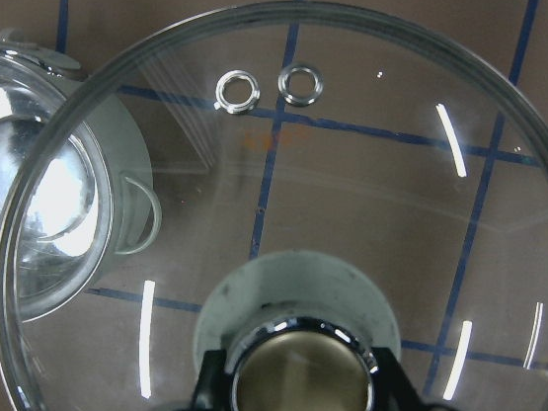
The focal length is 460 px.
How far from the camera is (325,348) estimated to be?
12.9 centimetres

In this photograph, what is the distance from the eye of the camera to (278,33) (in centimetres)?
44.1

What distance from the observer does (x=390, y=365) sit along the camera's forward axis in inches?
5.56

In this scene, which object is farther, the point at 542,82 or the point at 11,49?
the point at 542,82

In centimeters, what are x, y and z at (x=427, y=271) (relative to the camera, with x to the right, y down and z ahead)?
(17.2, 7.4, 52.1)

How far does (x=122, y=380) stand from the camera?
0.483 metres

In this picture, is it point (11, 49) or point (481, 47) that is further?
point (481, 47)

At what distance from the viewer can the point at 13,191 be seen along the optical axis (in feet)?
0.608

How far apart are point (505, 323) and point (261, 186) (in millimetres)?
321

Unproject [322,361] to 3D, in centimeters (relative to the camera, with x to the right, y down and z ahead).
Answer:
(1.4, 4.4, 12.9)

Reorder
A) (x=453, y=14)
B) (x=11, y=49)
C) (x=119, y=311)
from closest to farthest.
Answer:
1. (x=11, y=49)
2. (x=453, y=14)
3. (x=119, y=311)

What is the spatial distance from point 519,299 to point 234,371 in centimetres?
49.1

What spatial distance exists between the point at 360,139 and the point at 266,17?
0.329 m

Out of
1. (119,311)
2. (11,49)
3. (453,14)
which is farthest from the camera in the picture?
(119,311)

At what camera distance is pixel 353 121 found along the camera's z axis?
0.488 metres

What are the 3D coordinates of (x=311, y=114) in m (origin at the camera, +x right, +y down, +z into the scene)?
(0.040, -0.097, 0.488)

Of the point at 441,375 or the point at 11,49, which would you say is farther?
the point at 441,375

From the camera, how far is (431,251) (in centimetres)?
51.6

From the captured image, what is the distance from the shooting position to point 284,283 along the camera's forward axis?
0.151m

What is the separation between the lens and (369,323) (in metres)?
0.152

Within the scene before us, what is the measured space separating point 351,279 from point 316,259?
0.043ft

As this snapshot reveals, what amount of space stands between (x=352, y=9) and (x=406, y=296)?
1.353ft

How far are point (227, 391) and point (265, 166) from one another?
1.244 ft
